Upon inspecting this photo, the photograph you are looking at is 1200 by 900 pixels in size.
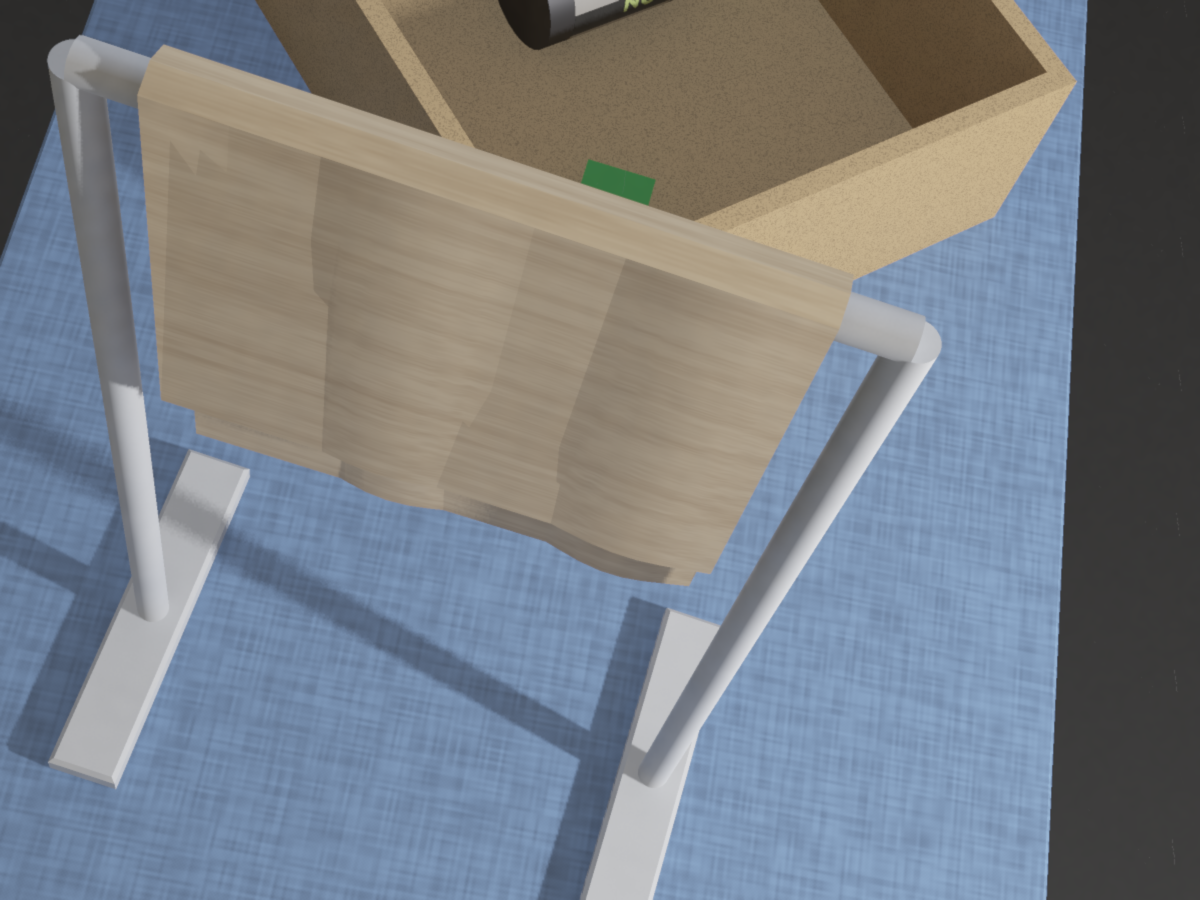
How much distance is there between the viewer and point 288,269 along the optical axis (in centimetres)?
54.7

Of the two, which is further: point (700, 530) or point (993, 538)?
point (993, 538)

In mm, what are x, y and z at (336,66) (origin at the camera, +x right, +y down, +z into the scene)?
(-131, -191, 949)

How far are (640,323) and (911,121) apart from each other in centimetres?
57.3

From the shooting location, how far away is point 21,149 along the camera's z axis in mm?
1857

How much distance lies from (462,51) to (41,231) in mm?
244

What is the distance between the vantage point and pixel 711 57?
105.2 cm

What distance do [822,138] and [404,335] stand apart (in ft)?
1.74

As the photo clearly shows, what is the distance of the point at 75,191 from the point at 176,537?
34.1 cm

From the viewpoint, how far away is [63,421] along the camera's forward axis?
0.90 m

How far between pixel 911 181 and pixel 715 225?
0.12 metres

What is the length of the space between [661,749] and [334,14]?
0.39 metres

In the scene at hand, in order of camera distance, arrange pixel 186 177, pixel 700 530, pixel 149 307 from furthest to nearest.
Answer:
pixel 149 307
pixel 700 530
pixel 186 177

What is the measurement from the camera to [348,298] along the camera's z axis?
0.55 meters

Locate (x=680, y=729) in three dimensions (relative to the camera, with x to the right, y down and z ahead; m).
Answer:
(0.033, 0.114, 0.779)

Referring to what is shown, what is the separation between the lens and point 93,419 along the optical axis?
90.0 centimetres

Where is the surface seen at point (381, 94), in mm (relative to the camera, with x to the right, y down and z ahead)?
(-104, -169, 906)

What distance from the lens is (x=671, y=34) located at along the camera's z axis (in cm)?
105.4

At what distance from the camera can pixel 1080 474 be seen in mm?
1879

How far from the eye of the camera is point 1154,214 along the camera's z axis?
203.9cm

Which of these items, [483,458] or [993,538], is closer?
[483,458]

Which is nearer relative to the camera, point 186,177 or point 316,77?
point 186,177

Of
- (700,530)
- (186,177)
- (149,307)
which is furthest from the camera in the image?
(149,307)
